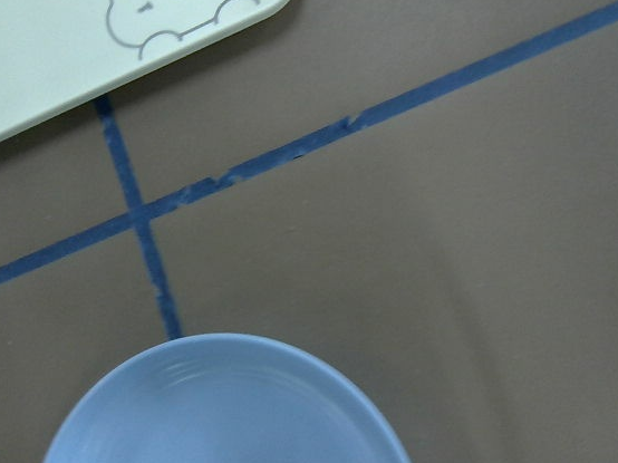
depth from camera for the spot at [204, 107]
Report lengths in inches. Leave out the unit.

11.8

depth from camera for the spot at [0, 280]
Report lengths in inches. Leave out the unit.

12.1

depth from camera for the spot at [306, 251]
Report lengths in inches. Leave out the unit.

11.0

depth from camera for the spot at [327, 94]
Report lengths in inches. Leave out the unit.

11.3

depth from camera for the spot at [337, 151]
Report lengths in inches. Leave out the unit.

11.2

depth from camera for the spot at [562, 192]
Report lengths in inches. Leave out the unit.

10.3

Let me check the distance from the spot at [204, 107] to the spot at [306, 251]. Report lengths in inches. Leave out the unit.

4.1

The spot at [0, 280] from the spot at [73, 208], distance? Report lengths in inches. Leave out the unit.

2.4

